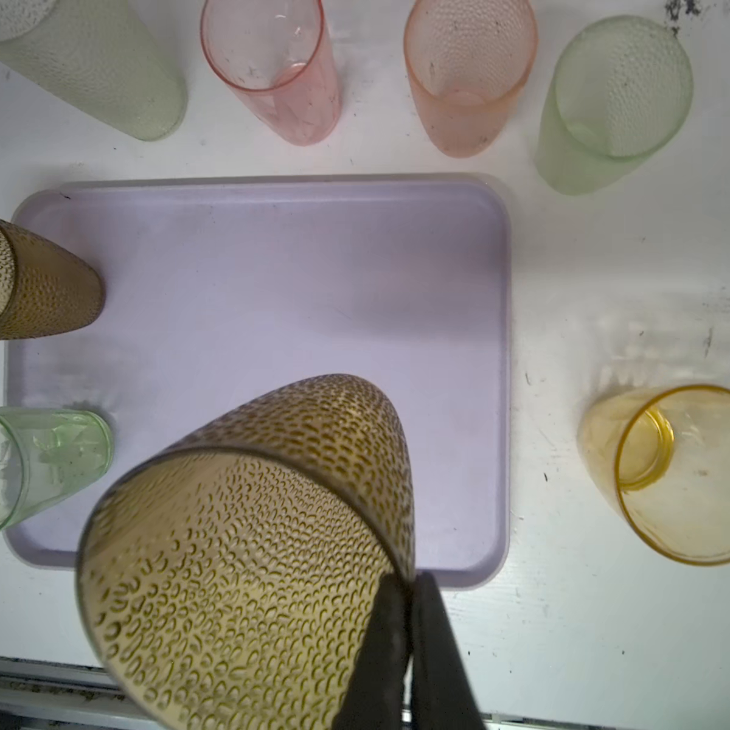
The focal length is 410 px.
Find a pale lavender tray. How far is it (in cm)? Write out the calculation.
Pixel: (270, 285)
Edges: (6, 380), (508, 382)
Size in pixels = √((508 - 6)² + (382 - 380)²) = 502 px
Actual size ≈ 38.6 cm
Depth = focal length · actual size / size in pixels = 410 · 38.6 / 502 = 31.5 cm
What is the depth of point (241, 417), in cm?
9.9
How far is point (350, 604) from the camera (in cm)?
12.8
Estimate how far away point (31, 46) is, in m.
0.21
